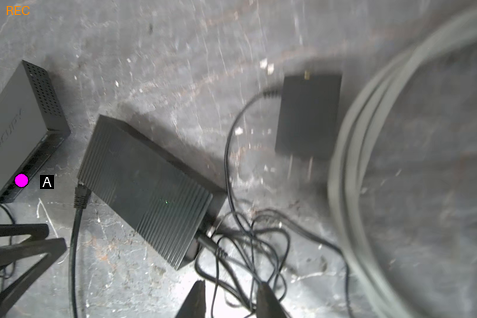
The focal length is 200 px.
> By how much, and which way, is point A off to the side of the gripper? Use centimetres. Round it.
28 left
